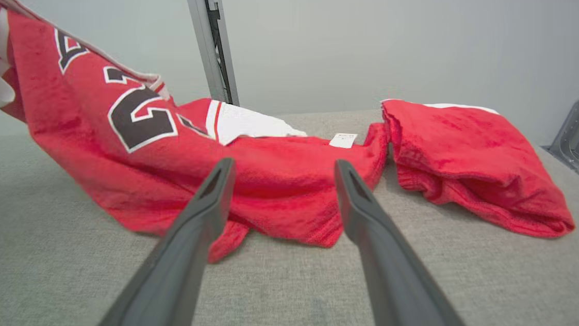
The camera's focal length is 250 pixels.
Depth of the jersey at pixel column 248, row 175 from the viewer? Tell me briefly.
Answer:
I'd say 19.1 cm.
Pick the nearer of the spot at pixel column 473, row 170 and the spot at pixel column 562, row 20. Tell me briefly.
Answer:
That's the spot at pixel column 473, row 170.
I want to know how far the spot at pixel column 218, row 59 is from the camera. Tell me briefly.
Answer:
Looks like 62.7 cm.
